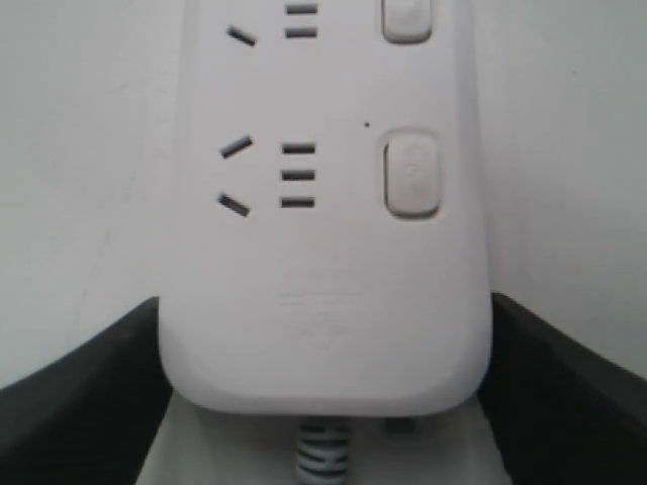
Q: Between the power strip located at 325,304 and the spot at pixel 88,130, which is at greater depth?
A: The spot at pixel 88,130
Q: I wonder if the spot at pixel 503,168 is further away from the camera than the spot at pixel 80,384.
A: Yes
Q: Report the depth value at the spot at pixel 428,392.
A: About 10.0 centimetres
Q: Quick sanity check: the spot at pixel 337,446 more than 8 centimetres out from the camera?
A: Yes
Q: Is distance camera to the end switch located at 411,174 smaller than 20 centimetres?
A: Yes
